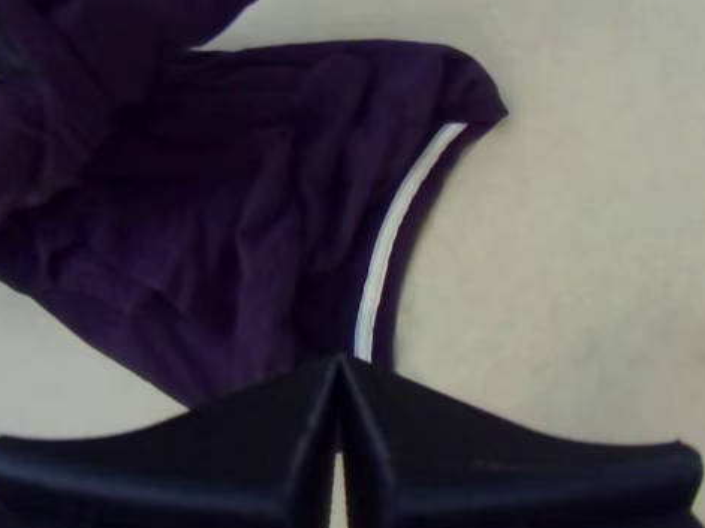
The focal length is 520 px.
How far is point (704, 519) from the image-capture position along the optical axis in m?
0.198

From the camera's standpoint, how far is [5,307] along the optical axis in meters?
0.310

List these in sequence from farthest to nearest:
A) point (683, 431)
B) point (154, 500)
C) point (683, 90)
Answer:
point (683, 90) → point (683, 431) → point (154, 500)

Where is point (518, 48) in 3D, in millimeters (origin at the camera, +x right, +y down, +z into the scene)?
(100, -127, 276)

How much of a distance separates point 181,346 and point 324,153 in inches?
4.84

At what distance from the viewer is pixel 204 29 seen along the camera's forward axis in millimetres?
186

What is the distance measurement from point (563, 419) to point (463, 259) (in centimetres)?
9.6

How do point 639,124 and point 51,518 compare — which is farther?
point 639,124

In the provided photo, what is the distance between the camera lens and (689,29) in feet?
0.840

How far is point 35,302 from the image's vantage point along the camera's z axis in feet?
1.000

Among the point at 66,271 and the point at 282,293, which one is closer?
the point at 282,293

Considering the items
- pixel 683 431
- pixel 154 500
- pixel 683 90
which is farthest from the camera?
pixel 683 90

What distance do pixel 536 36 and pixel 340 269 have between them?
18.4cm

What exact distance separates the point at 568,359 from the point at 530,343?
0.069 ft

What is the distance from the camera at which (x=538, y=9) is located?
0.279 m

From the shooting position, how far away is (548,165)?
25.7 centimetres

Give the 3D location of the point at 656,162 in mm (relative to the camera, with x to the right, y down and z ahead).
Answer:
(168, -54, 245)

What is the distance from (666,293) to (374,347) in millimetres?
154

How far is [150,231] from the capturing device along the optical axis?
263 millimetres

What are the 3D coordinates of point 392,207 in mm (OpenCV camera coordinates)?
(20, -28, 257)

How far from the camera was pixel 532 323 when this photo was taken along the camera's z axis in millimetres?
242

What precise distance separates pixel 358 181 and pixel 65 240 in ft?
0.575
